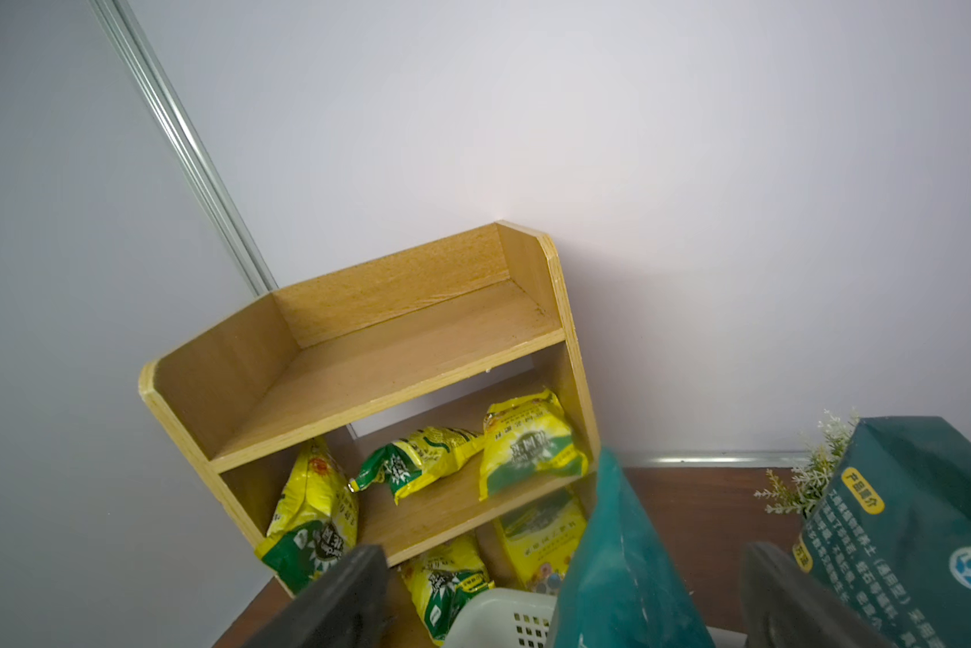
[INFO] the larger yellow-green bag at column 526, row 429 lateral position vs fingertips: left: 0.7 in
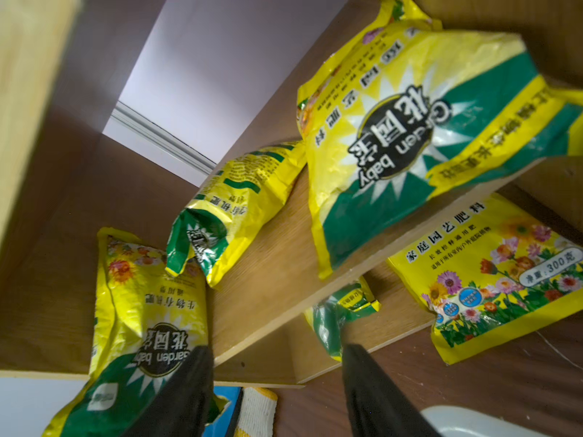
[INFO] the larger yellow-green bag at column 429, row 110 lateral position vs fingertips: right: 2.8 in
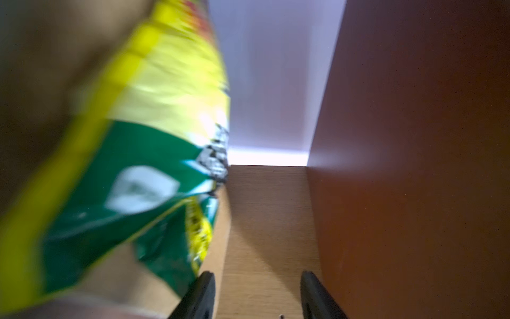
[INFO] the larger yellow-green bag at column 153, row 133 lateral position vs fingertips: left: 1.4 in
